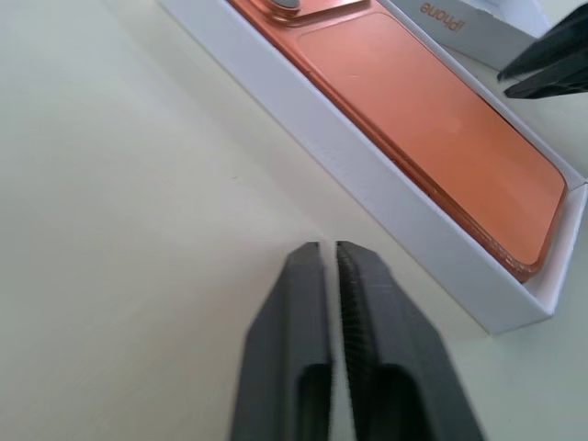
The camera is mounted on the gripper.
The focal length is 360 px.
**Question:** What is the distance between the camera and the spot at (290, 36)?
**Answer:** Approx. 11.9cm.

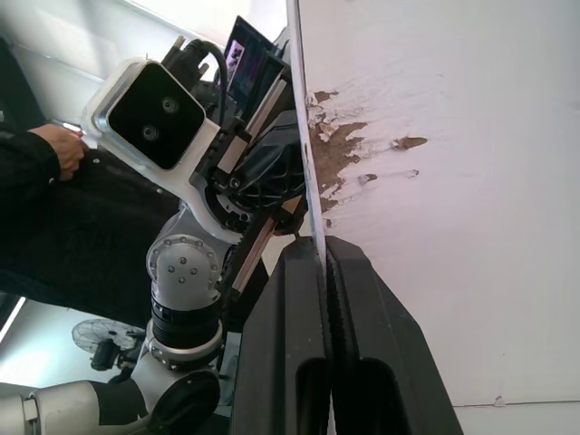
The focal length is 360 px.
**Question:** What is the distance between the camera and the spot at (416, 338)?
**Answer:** Approx. 6.5cm.

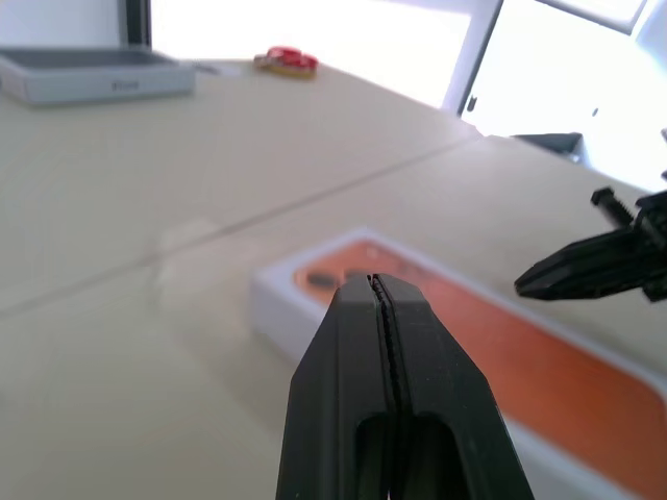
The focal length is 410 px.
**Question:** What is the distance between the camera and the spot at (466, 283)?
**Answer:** Approx. 21.9cm.

